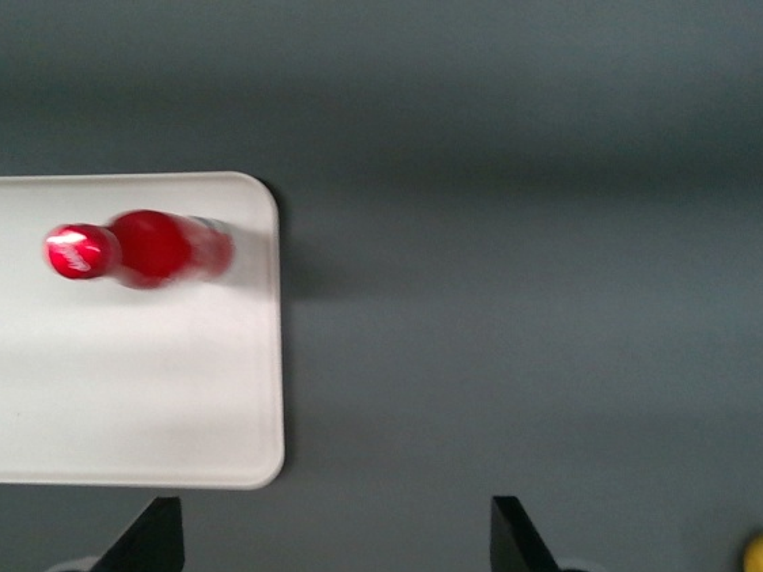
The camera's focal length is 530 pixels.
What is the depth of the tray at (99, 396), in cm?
46.3
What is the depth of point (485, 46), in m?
0.405
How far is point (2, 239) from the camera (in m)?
0.440
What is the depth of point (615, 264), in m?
0.426
